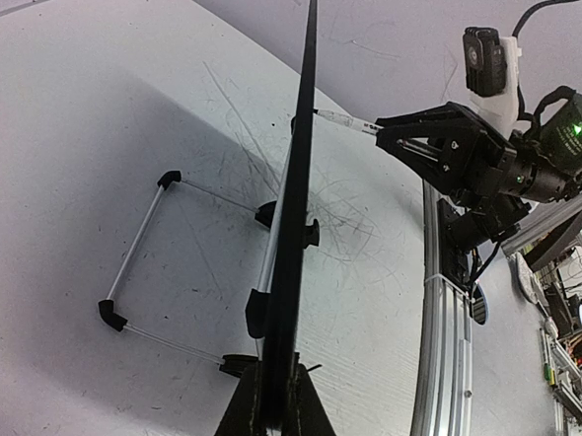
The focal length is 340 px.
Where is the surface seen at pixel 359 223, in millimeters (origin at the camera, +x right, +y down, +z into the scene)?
(92, 8, 445)

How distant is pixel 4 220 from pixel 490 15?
730 mm

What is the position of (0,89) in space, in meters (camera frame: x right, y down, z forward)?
(-0.293, -0.128, 0.232)

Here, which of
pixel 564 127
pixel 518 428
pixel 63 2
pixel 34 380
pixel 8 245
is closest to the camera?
pixel 34 380

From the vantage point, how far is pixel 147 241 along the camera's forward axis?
0.263 meters

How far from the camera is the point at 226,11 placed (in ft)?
1.876

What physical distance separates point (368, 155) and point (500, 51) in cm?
37.0

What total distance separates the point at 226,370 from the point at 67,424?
127 mm

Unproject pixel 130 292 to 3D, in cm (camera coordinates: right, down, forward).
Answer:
(-12.1, 5.8, 23.2)

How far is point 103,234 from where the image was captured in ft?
0.792

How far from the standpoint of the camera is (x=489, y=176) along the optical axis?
0.233 metres

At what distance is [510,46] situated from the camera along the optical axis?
0.646 feet

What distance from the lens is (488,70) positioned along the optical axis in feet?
0.691

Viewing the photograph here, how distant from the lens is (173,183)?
308 millimetres

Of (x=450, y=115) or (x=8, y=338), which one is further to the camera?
(x=450, y=115)

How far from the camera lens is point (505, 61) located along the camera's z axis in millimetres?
205

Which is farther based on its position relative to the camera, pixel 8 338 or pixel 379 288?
pixel 379 288

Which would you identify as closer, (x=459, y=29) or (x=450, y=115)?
(x=450, y=115)

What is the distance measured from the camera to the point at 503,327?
1.803 feet

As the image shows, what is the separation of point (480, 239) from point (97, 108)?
1.925 ft

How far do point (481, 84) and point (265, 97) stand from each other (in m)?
0.330

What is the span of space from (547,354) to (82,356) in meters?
0.922

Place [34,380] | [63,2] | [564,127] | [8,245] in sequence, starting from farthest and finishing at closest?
[63,2]
[564,127]
[8,245]
[34,380]
